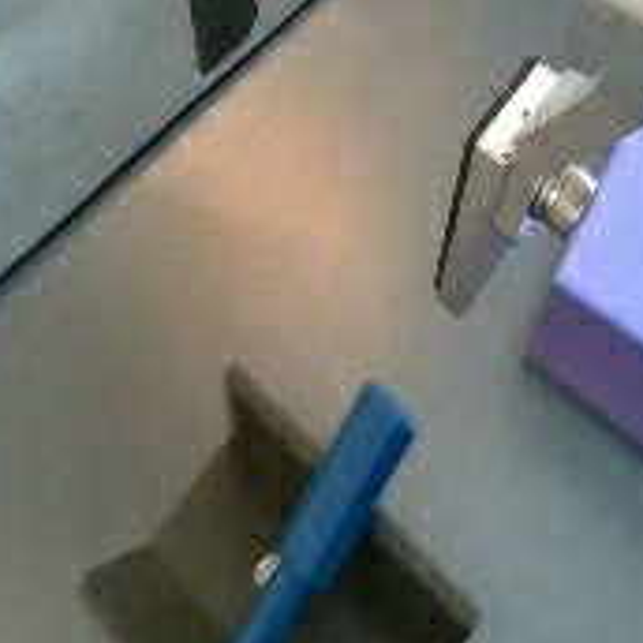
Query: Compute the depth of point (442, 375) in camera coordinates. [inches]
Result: Maybe 12.1 in.
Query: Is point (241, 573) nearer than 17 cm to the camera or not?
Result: no
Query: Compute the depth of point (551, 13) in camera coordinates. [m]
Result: Around 0.455 m.
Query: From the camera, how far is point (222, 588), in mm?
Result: It's roughly 249 mm from the lens.
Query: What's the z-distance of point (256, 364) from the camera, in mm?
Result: About 304 mm.
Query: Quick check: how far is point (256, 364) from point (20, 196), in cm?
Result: About 15.2 cm.
